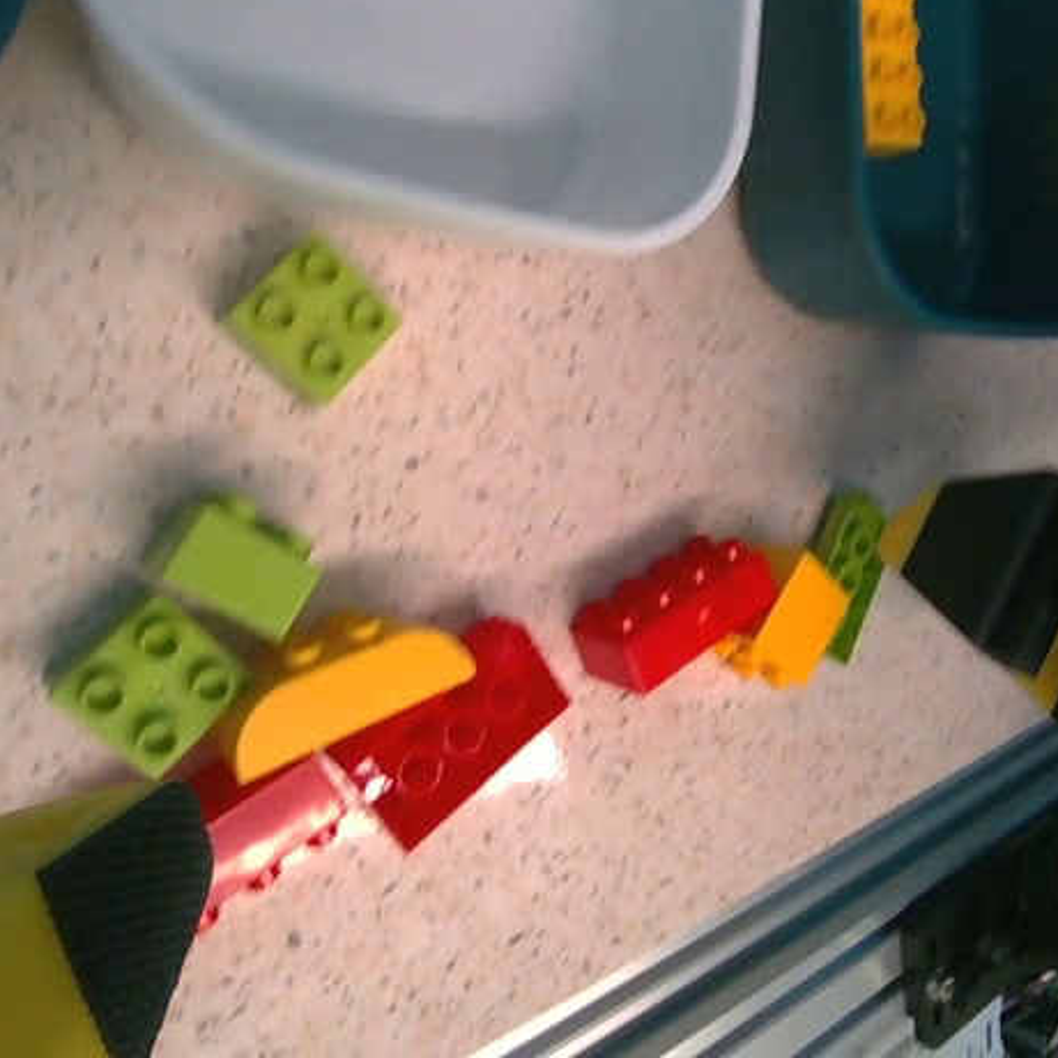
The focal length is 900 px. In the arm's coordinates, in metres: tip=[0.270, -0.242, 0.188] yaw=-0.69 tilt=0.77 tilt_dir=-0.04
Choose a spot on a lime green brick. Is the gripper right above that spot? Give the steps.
Lime green brick: at (313, 323)
Where the gripper would land: (261, 635)
Error right in the picture ≈ 0.016 m
Error up in the picture ≈ 0.076 m
Picture right, in the arm's axes = (cos(yaw), sin(yaw)) = (cos(-0.69), sin(-0.69)) = (0.771, -0.637)
Picture up, in the arm's axes = (-sin(yaw), cos(yaw)) = (0.637, 0.771)
Move = error right × picture right + error up × picture up = 0.016 × (0.771, -0.637) + 0.076 × (0.637, 0.771) = (0.061, 0.048) m
Target = tip + move = (0.270, -0.242) + (0.061, 0.048) = (0.331, -0.194) m
Distance to move = √(0.061² + 0.048²) = 0.078 m
Lined up (within 0.02 m)? 0.078 ≥ 0.02, so no
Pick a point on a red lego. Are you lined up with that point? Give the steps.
Red lego: at (707, 592)
Where the gripper would land: (261, 635)
Error right in the picture ≈ 0.136 m
Error up in the picture ≈ 0.000 m
Picture right, in the arm's axes = (cos(yaw), sin(yaw)) = (cos(-0.69), sin(-0.69)) = (0.771, -0.637)
Picture up, in the arm's axes = (-sin(yaw), cos(yaw)) = (0.637, 0.771)
Move = error right × picture right + error up × picture up = 0.136 × (0.771, -0.637) + 0.000 × (0.637, 0.771) = (0.105, -0.087) m
Target = tip + move = (0.270, -0.242) + (0.105, -0.087) = (0.375, -0.329) m
Distance to move = √(0.105² + (-0.087)²) = 0.136 m
Lined up (within 0.02 m)? 0.136 ≥ 0.02, so no
